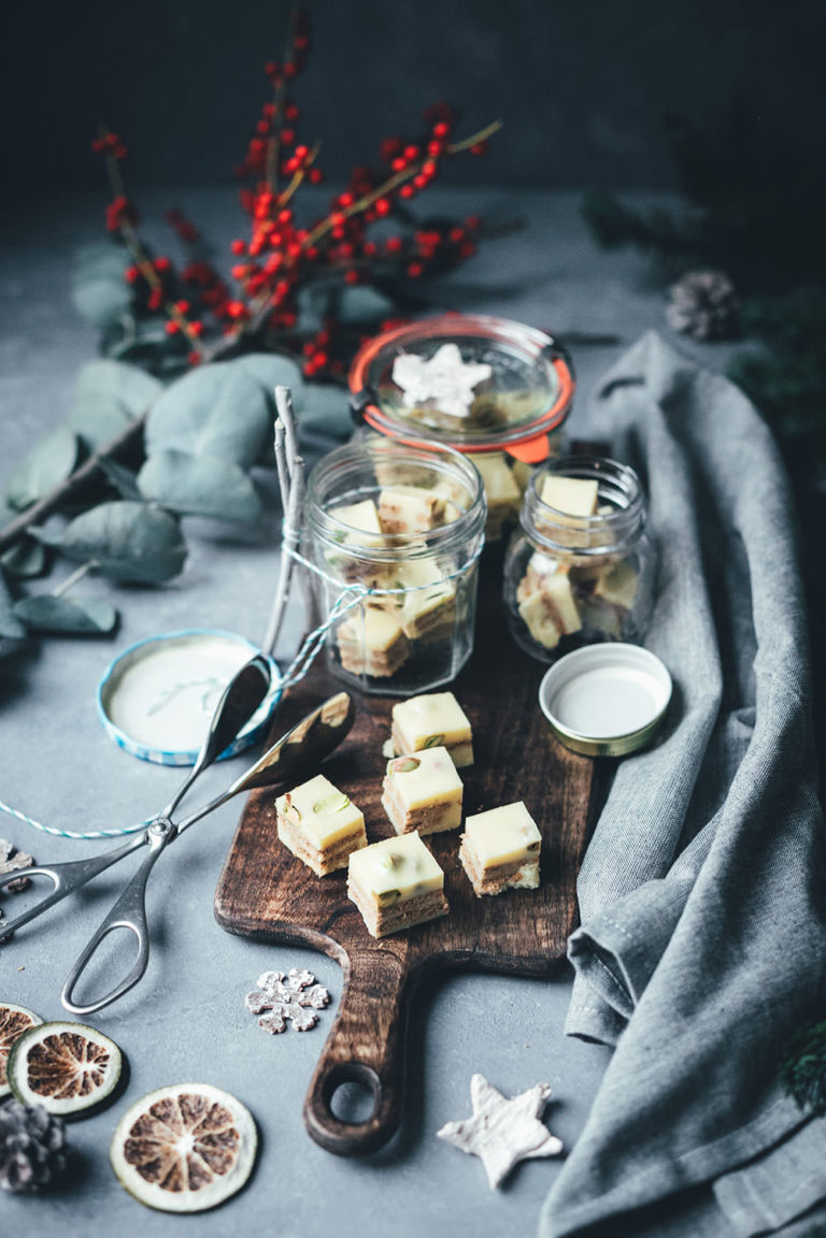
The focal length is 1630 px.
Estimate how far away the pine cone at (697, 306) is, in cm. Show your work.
Edge pixels: (664, 306), (738, 306)
True size ≈ 4.5 cm
Apparent size = 738 − 664 = 74 px
Depth = focal length × true size ÷ apparent size = 1630 × 4.5 ÷ 74 = 99.1 cm
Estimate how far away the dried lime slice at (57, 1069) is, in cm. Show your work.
Edge pixels: (7, 1069), (122, 1069)
True size ≈ 4.4 cm
Apparent size = 122 − 7 = 115 px
Depth = focal length × true size ÷ apparent size = 1630 × 4.4 ÷ 115 = 62.4 cm
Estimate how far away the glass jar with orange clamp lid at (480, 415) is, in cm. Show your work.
Edge pixels: (355, 357), (521, 504)
True size ≈ 11.0 cm
Apparent size = √((521 − 355)² + (504 − 357)²) = 222 px
Depth = focal length × true size ÷ apparent size = 1630 × 11.0 ÷ 222 = 80.8 cm
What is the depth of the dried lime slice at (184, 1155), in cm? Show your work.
Edge pixels: (111, 1148), (257, 1148)
True size ≈ 5.4 cm
Apparent size = 257 − 111 = 146 px
Depth = focal length × true size ÷ apparent size = 1630 × 5.4 ÷ 146 = 60.3 cm
